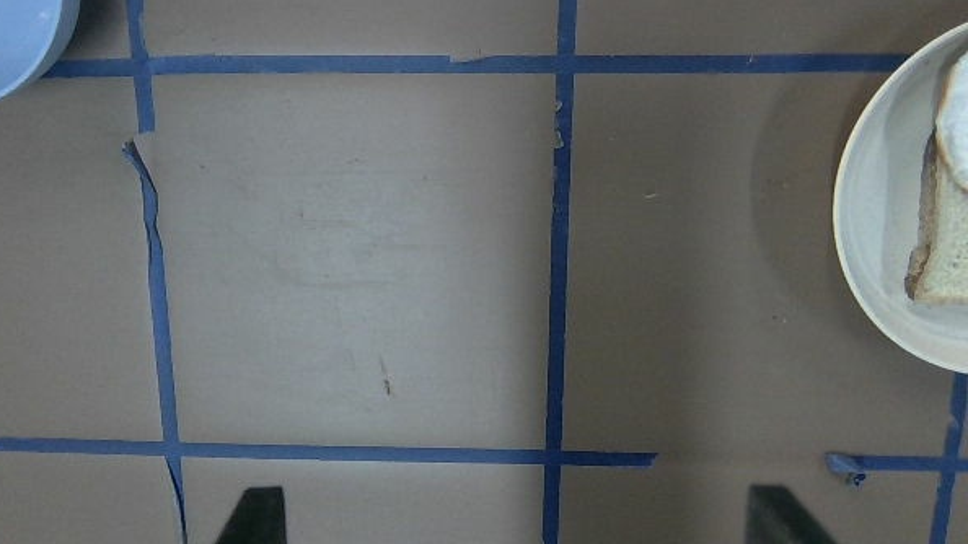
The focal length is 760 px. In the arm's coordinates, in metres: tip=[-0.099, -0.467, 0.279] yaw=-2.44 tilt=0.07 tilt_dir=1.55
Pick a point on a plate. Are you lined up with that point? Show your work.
Plate: pixel (879, 215)
Going straight down, the gripper lands at: (496, 252)
Error right in the picture ≈ 0.213 m
Error up in the picture ≈ 0.020 m
Picture right, in the arm's axes = (cos(yaw), sin(yaw)) = (cos(-2.44), sin(-2.44)) = (-0.764, -0.645)
Picture up, in the arm's axes = (-sin(yaw), cos(yaw)) = (0.645, -0.764)
Move = error right × picture right + error up × picture up = 0.213 × (-0.764, -0.645) + 0.020 × (0.645, -0.764) = (-0.150, -0.153) m
New position = tip + move = (-0.099, -0.467) + (-0.150, -0.153) = (-0.249, -0.620) m
Distance to move = √((-0.150)² + (-0.153)²) = 0.214 m
Lined up (within 0.02 m)? 0.214 ≥ 0.02, so no
